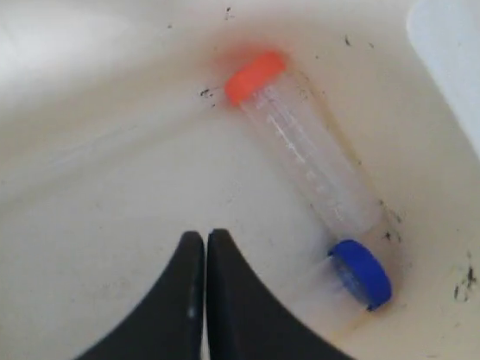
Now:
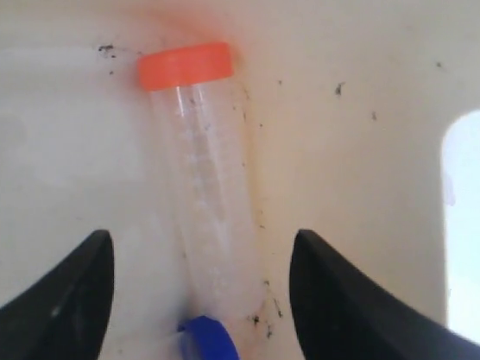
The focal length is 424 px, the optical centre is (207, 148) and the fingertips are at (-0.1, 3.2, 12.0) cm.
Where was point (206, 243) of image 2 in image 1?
[316, 184]
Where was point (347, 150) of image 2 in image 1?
[374, 76]
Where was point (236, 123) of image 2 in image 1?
[306, 99]
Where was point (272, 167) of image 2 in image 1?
[343, 116]
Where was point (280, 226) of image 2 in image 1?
[373, 157]
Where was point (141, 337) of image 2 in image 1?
[301, 266]
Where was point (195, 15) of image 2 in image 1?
[248, 45]
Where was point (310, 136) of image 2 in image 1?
[352, 81]
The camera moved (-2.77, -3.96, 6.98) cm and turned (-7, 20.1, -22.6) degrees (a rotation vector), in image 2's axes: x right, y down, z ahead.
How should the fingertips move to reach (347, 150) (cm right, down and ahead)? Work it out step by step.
Match in image 1: (374, 76)
Lens distortion: small
Corrected for the turn = (374, 76) rotated by (7, -20.1, 22.6) degrees = (246, 68)
Disparity in x = 246 − 347 = -101 px
Pixels from centre = 246 − 207 = 39 px
Depth = (focal length × move right − pixels from centre × move ahead) ÷ disparity = (424 × (-2.77) − 39 × 6.98) ÷ (-101) = (-1174.48 − 272.22) ÷ (-101) = -1446.7 ÷ (-101) = 14.3 cm
Right of the camera = (x − centre x) × depth ÷ focal length = (347 − 207) × 14.3 ÷ 424 = 4.7 cm
Down from the camera = (y − centre y) × depth ÷ focal length = (150 − 148) × 14.3 ÷ 424 = 0.1 cm
From the fingertips = (right, down, depth) − fingertips = (4.7, 0.1, 14.3) − (-0.1, 3.2, 12.0) = (4.8, -3.1, 2.3) cm
Is that point where the fingertips would close? no
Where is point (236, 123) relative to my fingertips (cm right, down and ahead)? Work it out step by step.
Match in image 1: (306, 99)
Lens distortion: small
Corrected for the turn = (306, 99) rotated by (7, -20.1, 22.6) degrees = (181, 61)
Disparity in y = 61 − 123 = -62 px
Pixels from centre = 61 − 148 = -87 px
Depth = (focal length × move down − pixels from centre × move ahead) ÷ disparity = (424 × (-3.96) − (-87) × 6.98) ÷ (-62) = (-1679.04 − (-607.26)) ÷ (-62) = -1071.78 ÷ (-62) = 17.3 cm
Right of the camera = (x − centre x) × depth ÷ focal length = (236 − 207) × 17.3 ÷ 424 = 1.2 cm
Down from the camera = (y − centre y) × depth ÷ focal length = (123 − 148) × 17.3 ÷ 424 = -1.0 cm
From the fingertips = (right, down, depth) − fingertips = (1.2, -1.0, 17.3) − (-0.1, 3.2, 12.0) = (1.3, -4.2, 5.3) cm
Is that point where the fingertips would close? no
